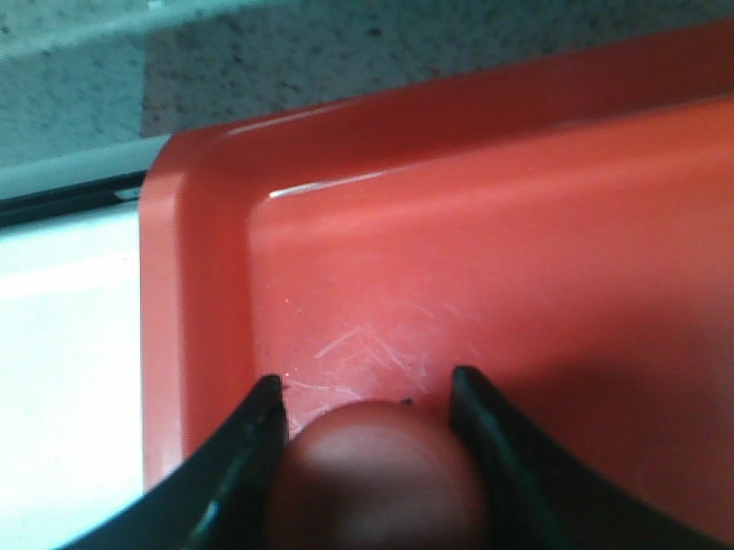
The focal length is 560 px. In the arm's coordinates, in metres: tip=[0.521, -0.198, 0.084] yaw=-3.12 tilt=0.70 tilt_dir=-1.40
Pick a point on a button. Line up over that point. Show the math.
Button: at (379, 481)
Where the gripper would land: (378, 416)
Offset right in the image ≈ 0.003 m
Offset up in the image ≈ -0.012 m
Image right, in the arm's axes = (cos(yaw), sin(yaw)) = (cos(-3.12), sin(-3.12)) = (-1.000, -0.022)
Image up, in the arm's axes = (-sin(yaw), cos(yaw)) = (0.022, -1.000)
Move = offset right × image right + offset up × image up = 0.003 × (-1.000, -0.022) + (-0.012) × (0.022, -1.000) = (-0.003, 0.012) m
New position = tip + move = (0.521, -0.198) + (-0.003, 0.012) = (0.518, -0.186) m
Length of the move = √((-0.003)² + 0.012²) = 0.012 m
Lined up before moving (within 0.02 m)? 0.012 < 0.02, so yes
